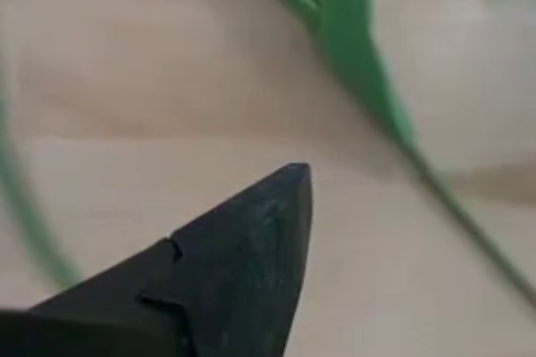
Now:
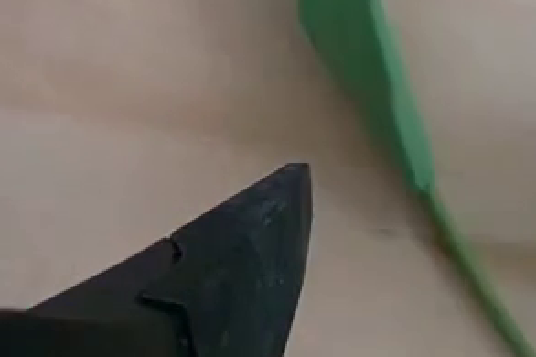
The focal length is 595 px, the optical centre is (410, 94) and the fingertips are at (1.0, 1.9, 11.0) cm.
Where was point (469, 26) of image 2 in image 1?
[422, 39]
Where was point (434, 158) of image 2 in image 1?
[414, 125]
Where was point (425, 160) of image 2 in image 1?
[409, 127]
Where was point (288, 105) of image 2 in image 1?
[310, 109]
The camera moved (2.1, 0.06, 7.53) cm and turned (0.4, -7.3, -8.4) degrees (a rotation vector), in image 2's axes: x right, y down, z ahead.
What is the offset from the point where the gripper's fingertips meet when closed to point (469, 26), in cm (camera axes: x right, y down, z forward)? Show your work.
In image 1: (422, 39)
Lens distortion: small
Corrected for the turn = (422, 39) rotated by (-0.4, 7.3, 8.4) degrees = (506, 51)
Disparity in x = 506 − 469 = 37 px
Pixels from centre = 506 − 410 = 96 px
Depth = (focal length × move right − pixels from centre × move ahead) / disparity = (595 × 2.1 − 96 × 7.53) / 37 = (1249.5 − 722.88) / 37 = 526.62 / 37 = 14.2 cm
Right of the camera = (x − centre x) × depth / focal length = (469 − 410) × 14.2 / 595 = 1.4 cm
Down from the camera = (y − centre y) × depth / focal length = (26 − 94) × 14.2 / 595 = -1.6 cm
From the fingertips = (right, down, depth) − fingertips = (1.4, -1.6, 14.2) − (1.0, 1.9, 11.0) = (0.4, -3.5, 3.2) cm
Between the fingers? no
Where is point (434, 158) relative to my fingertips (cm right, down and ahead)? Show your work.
In image 1: (414, 125)
Lens distortion: small
Corrected for the turn = (414, 125) rotated by (-0.4, 7.3, 8.4) degrees = (485, 135)
Disparity in x = 485 − 434 = 51 px
Pixels from centre = 485 − 410 = 75 px
Depth = (focal length × move right − pixels from centre × move ahead) / disparity = (595 × 2.1 − 75 × 7.53) / 51 = (1249.5 − 564.75) / 51 = 684.75 / 51 = 13.4 cm
Right of the camera = (x − centre x) × depth / focal length = (434 − 410) × 13.4 / 595 = 0.5 cm
Down from the camera = (y − centre y) × depth / focal length = (158 − 94) × 13.4 / 595 = 1.4 cm
From the fingertips = (right, down, depth) − fingertips = (0.5, 1.4, 13.4) − (1.0, 1.9, 11.0) = (-0.5, -0.5, 2.4) cm
Between the fingers? no
